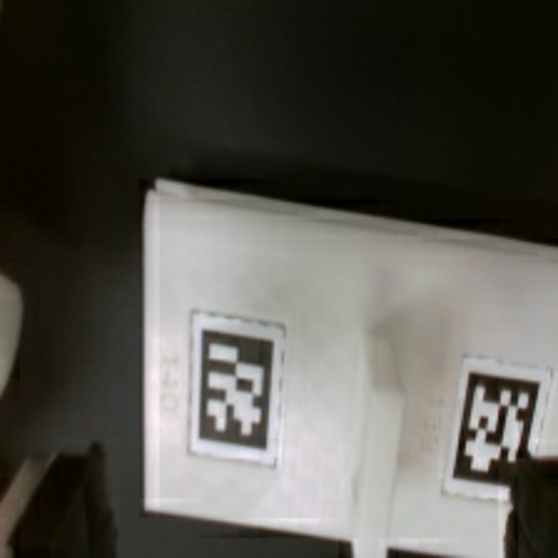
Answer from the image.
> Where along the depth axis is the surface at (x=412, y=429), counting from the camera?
113 millimeters
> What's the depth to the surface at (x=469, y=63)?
104 millimeters
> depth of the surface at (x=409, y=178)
110 millimeters
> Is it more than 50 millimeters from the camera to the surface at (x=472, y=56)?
yes
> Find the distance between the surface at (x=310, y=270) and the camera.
106 millimeters
